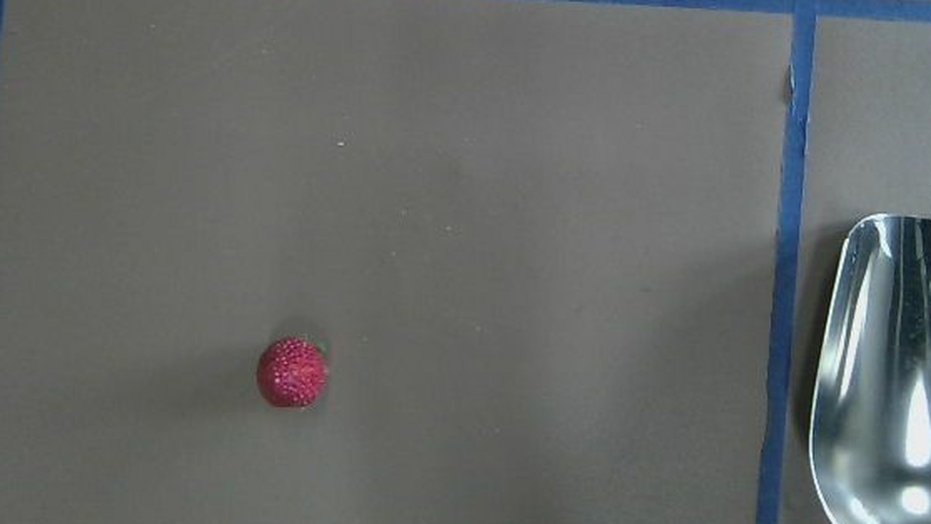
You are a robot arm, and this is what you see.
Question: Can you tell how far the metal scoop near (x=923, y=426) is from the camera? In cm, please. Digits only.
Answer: 34

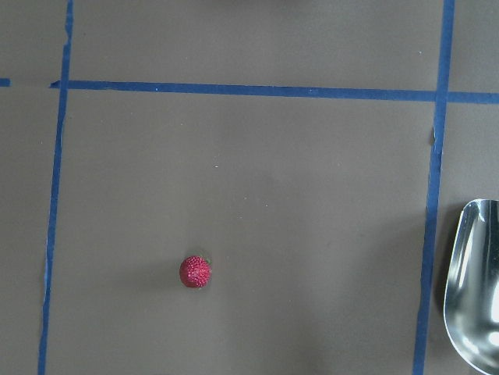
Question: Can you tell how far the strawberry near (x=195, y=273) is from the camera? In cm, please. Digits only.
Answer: 35

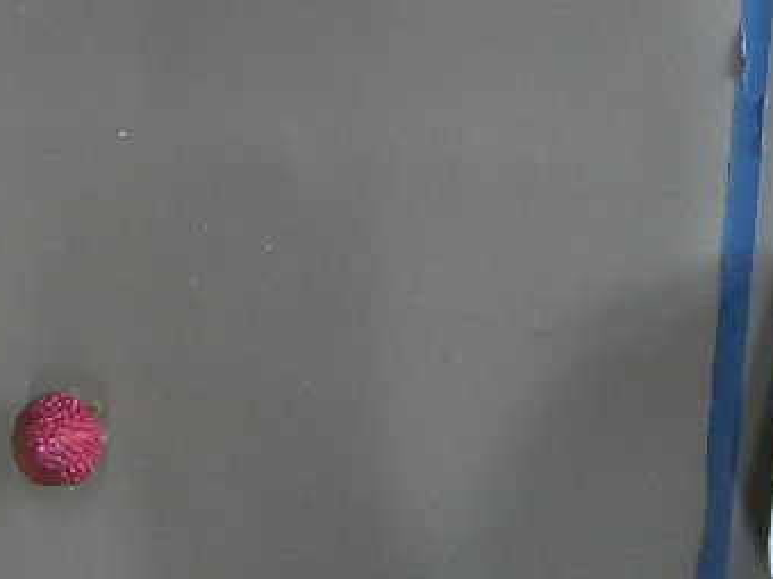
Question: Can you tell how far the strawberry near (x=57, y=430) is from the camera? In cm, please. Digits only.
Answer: 35

